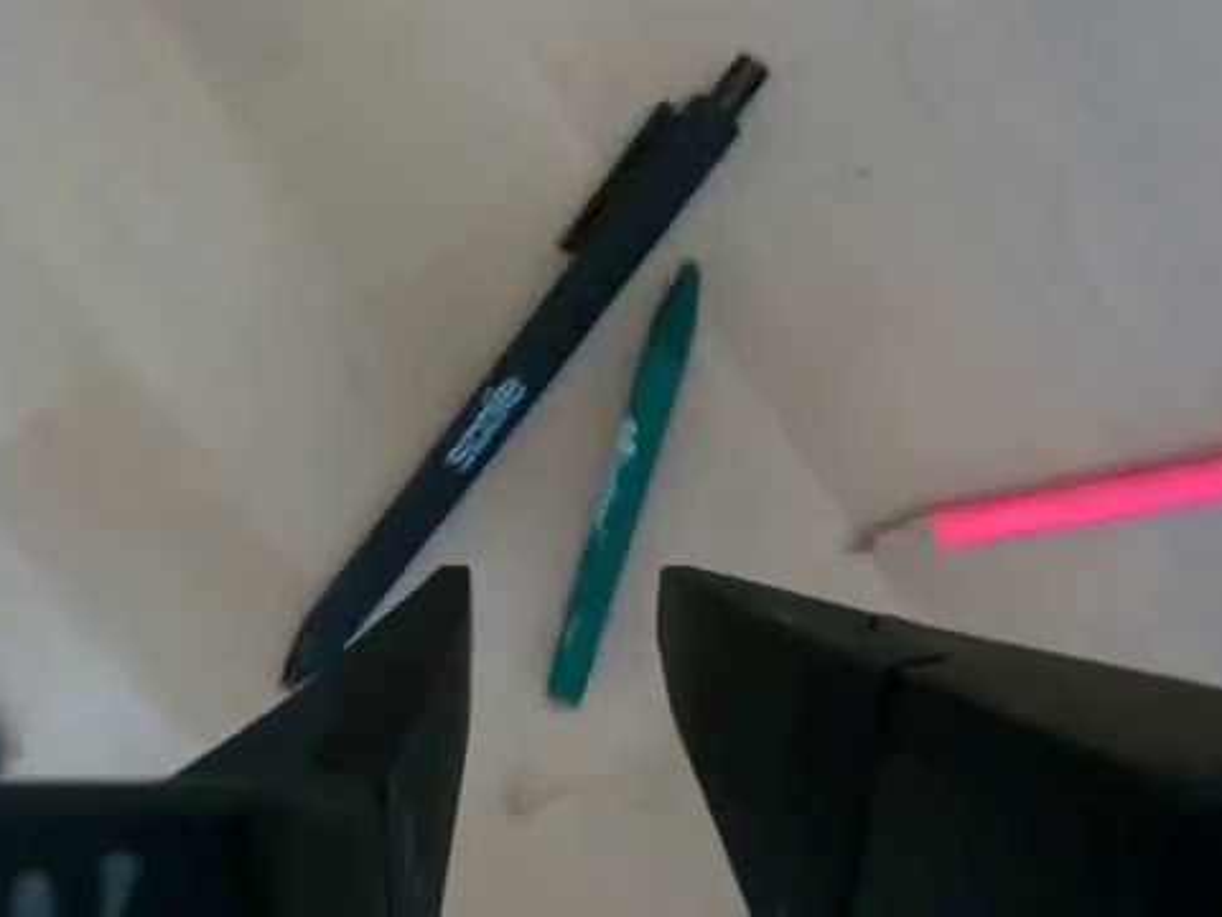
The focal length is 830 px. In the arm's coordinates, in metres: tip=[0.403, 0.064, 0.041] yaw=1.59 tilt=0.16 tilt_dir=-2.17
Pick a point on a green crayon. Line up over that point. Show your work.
Green crayon: at (619, 485)
Spot straight below the gripper: (593, 479)
Error right in the picture ≈ 0.006 m
Error up in the picture ≈ 0.000 m
Picture right, in the arm's axes = (cos(yaw), sin(yaw)) = (cos(1.59), sin(1.59)) = (-0.019, 1.000)
Picture up, in the arm's axes = (-sin(yaw), cos(yaw)) = (-1.000, -0.019)
Move = error right × picture right + error up × picture up = 0.006 × (-0.019, 1.000) + 0.000 × (-1.000, -0.019) = (0.000, 0.006) m
New position = tip + move = (0.403, 0.064) + (0.000, 0.006) = (0.403, 0.070) m
Length of the move = √(0.000² + 0.006²) = 0.006 m
Lined up before moving (within 0.02 m)? 0.006 < 0.02, so yes
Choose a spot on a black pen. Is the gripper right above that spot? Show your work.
Black pen: at (520, 408)
Spot straight below the gripper: (593, 479)
Error right in the picture ≈ -0.014 m
Error up in the picture ≈ 0.015 m
Picture right, in the arm's axes = (cos(yaw), sin(yaw)) = (cos(1.59), sin(1.59)) = (-0.019, 1.000)
Picture up, in the arm's axes = (-sin(yaw), cos(yaw)) = (-1.000, -0.019)
Move = error right × picture right + error up × picture up = -0.014 × (-0.019, 1.000) + 0.015 × (-1.000, -0.019) = (-0.015, -0.014) m
New position = tip + move = (0.403, 0.064) + (-0.015, -0.014) = (0.388, 0.050) m
Length of the move = √((-0.015)² + (-0.014)²) = 0.021 m
Lined up (within 0.02 m)? 0.021 ≥ 0.02, so no
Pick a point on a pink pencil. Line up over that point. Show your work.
Pink pencil: at (1118, 497)
Spot straight below the gripper: (593, 479)
Error right in the picture ≈ 0.099 m
Error up in the picture ≈ 0.000 m
Picture right, in the arm's axes = (cos(yaw), sin(yaw)) = (cos(1.59), sin(1.59)) = (-0.019, 1.000)
Picture up, in the arm's axes = (-sin(yaw), cos(yaw)) = (-1.000, -0.019)
Move = error right × picture right + error up × picture up = 0.099 × (-0.019, 1.000) + 0.000 × (-1.000, -0.019) = (-0.002, 0.099) m
New position = tip + move = (0.403, 0.064) + (-0.002, 0.099) = (0.401, 0.163) m
Length of the move = √((-0.002)² + 0.099²) = 0.099 m
Lined up before moving (within 0.02 m)? 0.099 ≥ 0.02, so no
